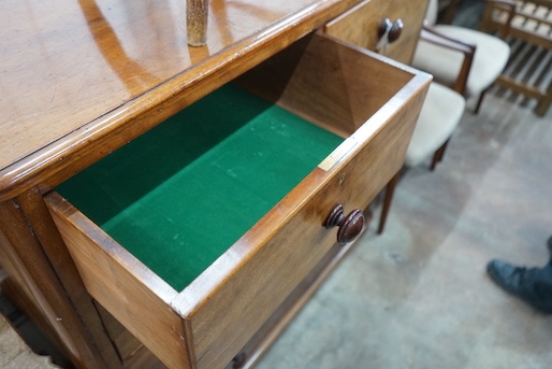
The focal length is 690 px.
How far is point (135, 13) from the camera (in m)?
1.734
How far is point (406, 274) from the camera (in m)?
2.509
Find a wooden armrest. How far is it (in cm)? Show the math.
Pixel: (453, 46)
Endpoints: (427, 25), (468, 74)
Size in the image = sqrt((468 - 427)^2 + (74 - 25)^2) = 64 px
Actual size: about 24.4 cm
Depth = focal length * actual size / size in the image = 690 * 24.4 / 64 = 263.1 cm
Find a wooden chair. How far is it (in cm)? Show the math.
Pixel: (435, 116)
Endpoints: (381, 232), (463, 43)
Size in the image = sqrt((463 - 381)^2 + (232 - 43)^2) = 206 px
Actual size: about 73.5 cm
Depth = focal length * actual size / size in the image = 690 * 73.5 / 206 = 246.2 cm
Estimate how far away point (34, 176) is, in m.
1.449
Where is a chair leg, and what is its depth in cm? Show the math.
Pixel: (388, 201)
Endpoints: (378, 233), (400, 170)
Size in the image = sqrt((400 - 378)^2 + (233 - 170)^2) = 67 px
Actual size: about 23.3 cm
Depth = focal length * actual size / size in the image = 690 * 23.3 / 67 = 240.0 cm
